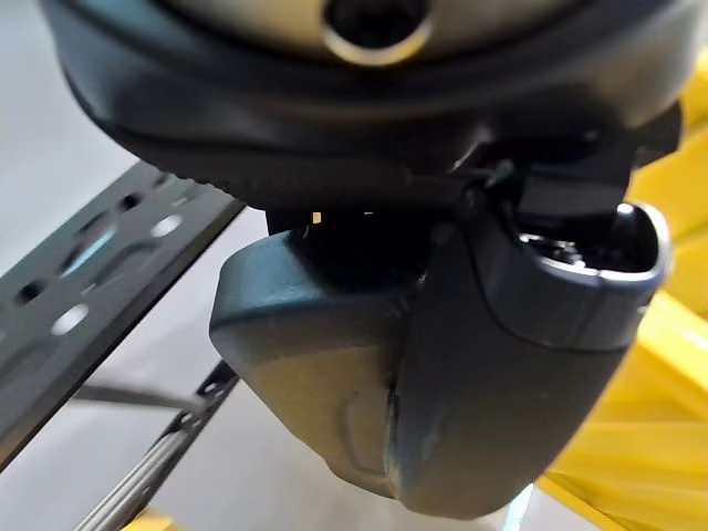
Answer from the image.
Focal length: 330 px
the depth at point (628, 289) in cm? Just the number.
5.9

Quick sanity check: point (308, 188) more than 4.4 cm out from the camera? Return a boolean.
true

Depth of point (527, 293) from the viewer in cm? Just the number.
6.2

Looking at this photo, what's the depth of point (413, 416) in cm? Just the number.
8.8

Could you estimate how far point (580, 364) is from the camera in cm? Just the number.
6.7

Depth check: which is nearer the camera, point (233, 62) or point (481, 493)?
point (233, 62)

